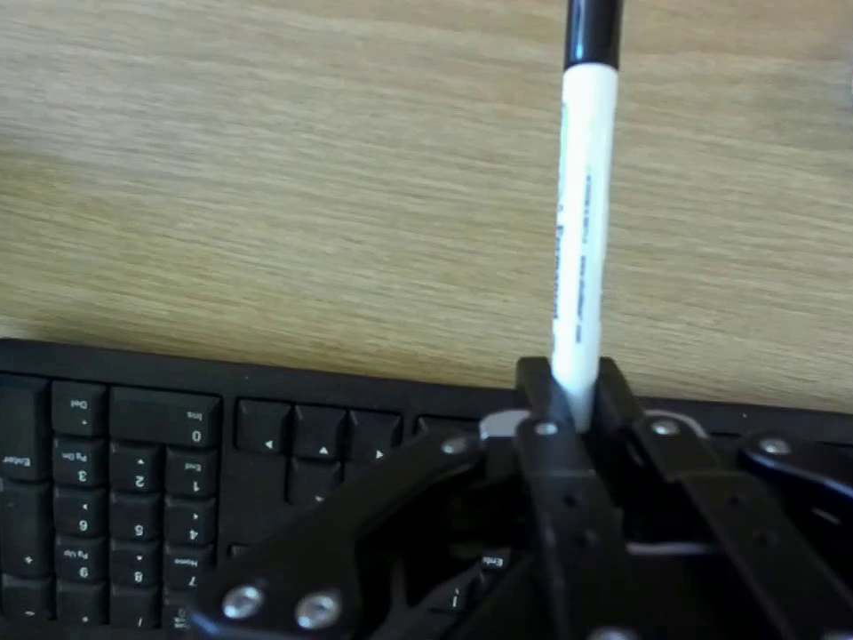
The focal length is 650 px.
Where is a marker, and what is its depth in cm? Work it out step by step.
Position in the image: (582, 361)
Edge pixels: (557, 212), (607, 216)
Size in the image = sqrt((607 - 557)**2 + (216 - 212)**2) = 50 px
Actual size ~ 1.1 cm
Depth = focal length * actual size / size in the image = 650 * 1.1 / 50 = 14.3 cm
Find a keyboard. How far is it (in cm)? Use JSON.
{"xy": [159, 456], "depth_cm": 22.0}
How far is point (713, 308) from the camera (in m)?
0.234
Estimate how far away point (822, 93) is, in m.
0.215
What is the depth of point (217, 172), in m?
0.212
